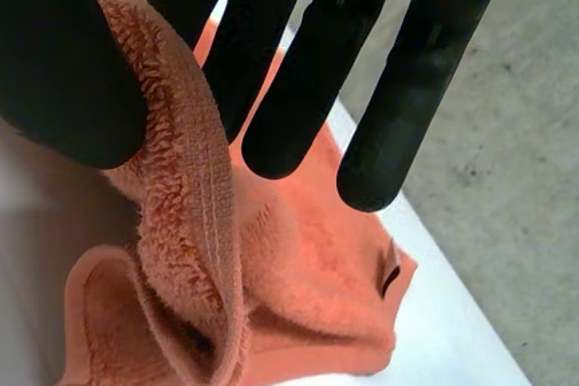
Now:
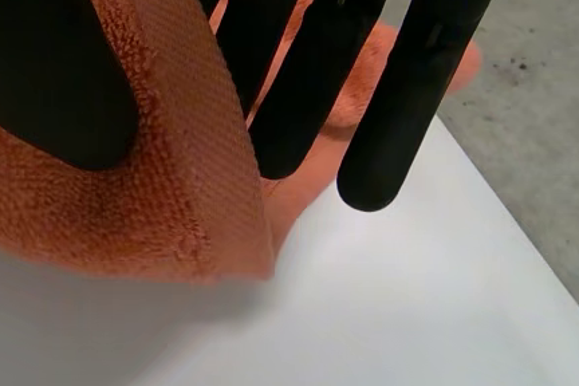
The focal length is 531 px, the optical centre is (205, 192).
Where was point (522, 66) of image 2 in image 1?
[472, 172]
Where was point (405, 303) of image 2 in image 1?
[407, 363]
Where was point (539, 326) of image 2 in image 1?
[485, 372]
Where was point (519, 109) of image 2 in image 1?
[470, 203]
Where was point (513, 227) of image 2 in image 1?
[465, 293]
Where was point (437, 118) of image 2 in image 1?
[409, 205]
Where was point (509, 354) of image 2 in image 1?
out of view
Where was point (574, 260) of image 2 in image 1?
[507, 319]
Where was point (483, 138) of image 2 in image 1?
[443, 223]
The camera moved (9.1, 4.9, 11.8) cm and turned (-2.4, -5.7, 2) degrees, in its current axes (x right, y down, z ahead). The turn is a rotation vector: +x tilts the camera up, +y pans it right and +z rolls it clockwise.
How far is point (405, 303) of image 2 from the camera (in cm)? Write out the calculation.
Match in image 1: (407, 363)
Lens distortion: small
With the camera's turn undone = (407, 363) rotated by (2.4, 5.7, -2) degrees = (473, 338)
Disparity in x = 473 − 405 = 68 px
Pixels from centre = 473 − 205 = 268 px
Depth = (focal length × move right − pixels from centre × move ahead) / disparity = (531 × 9.1 − 268 × 11.8) / 68 = (4832.1 − 3162.4) / 68 = 1669.7 / 68 = 24.6 cm
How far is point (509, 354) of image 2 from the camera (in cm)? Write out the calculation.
Match in image 1: out of view, so can't triangulate
Depth by eye ≈ 28.6 cm
